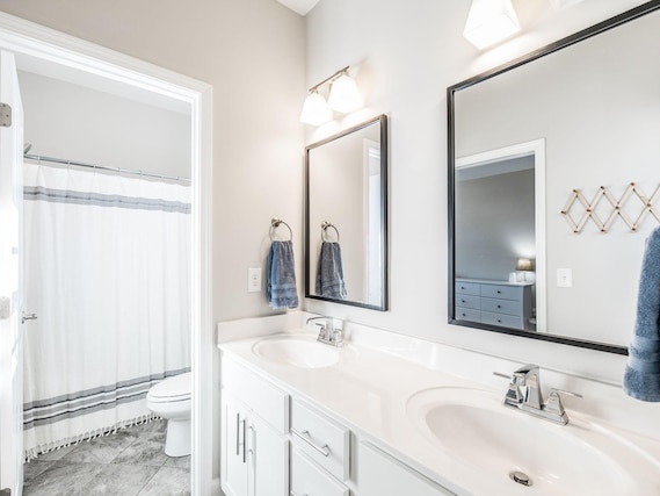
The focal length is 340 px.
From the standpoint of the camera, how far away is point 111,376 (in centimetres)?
239

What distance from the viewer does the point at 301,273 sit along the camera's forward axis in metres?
2.01

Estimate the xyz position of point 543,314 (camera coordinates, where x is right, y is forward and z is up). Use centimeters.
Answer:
(66, 107, -20)

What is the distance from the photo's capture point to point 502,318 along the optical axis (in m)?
1.16

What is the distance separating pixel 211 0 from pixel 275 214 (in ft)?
3.63

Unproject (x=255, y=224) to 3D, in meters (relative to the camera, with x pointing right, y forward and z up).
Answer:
(-0.40, 1.85, 0.13)

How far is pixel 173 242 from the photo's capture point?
8.89 feet

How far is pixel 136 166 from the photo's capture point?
2.77 meters

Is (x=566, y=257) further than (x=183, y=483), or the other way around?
(x=183, y=483)

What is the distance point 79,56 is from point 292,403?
1590mm

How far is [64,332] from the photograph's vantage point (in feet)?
7.26

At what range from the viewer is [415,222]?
144 centimetres

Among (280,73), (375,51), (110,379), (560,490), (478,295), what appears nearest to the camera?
(560,490)

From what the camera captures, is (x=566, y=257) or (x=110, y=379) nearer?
(x=566, y=257)

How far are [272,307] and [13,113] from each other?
1.39m

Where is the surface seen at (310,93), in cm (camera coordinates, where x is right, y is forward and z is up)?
(-11, 189, 86)

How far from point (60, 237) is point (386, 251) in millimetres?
2138

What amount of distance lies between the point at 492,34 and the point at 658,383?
1.10 meters

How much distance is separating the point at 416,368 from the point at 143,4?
194cm

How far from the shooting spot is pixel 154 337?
2.62 m

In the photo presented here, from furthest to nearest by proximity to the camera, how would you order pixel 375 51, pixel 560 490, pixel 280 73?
1. pixel 280 73
2. pixel 375 51
3. pixel 560 490

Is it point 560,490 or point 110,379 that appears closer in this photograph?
point 560,490

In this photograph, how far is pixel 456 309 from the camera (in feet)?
4.18
